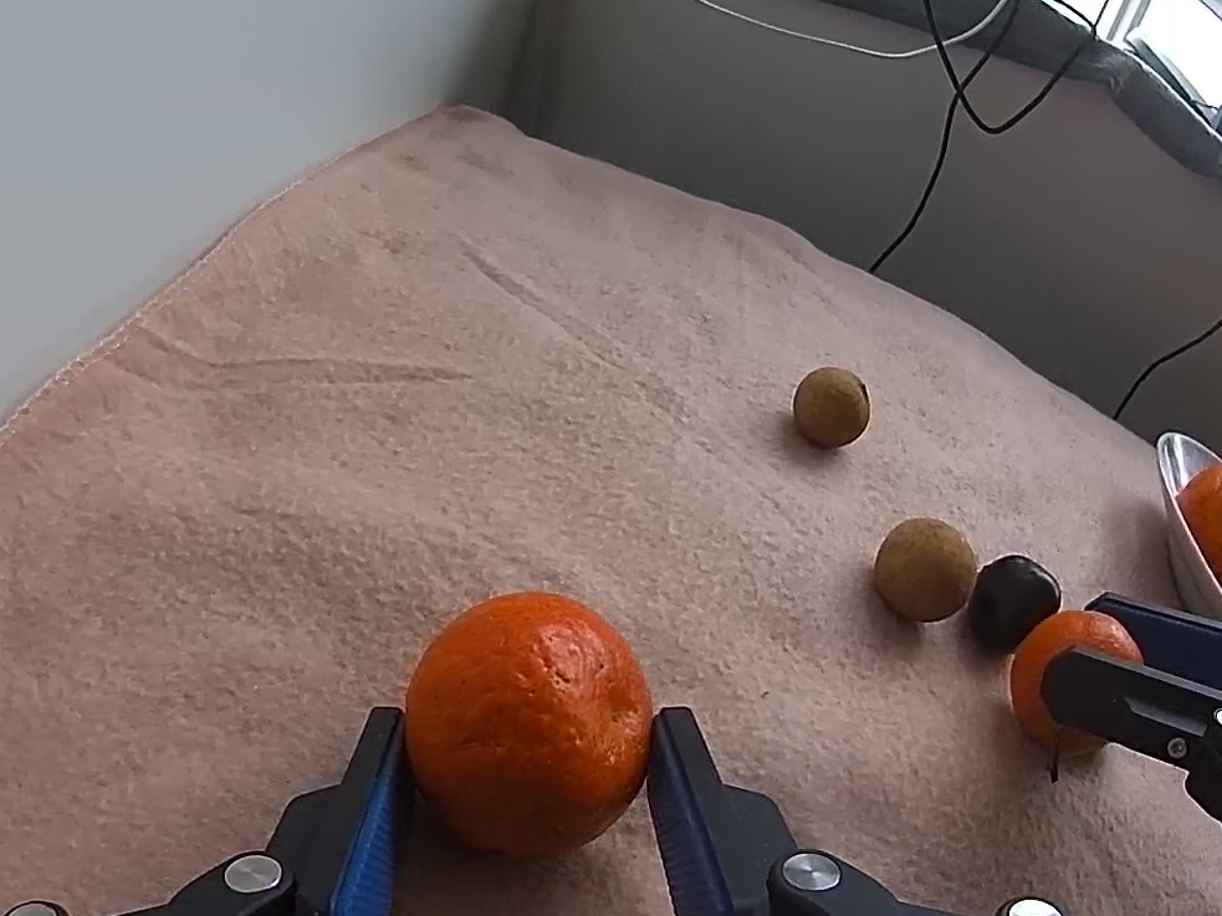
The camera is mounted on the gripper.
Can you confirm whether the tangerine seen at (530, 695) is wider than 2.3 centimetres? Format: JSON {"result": true}
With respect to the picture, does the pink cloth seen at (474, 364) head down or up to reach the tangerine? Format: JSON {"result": "down"}
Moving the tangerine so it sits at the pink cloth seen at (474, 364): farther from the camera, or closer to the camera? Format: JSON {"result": "farther"}
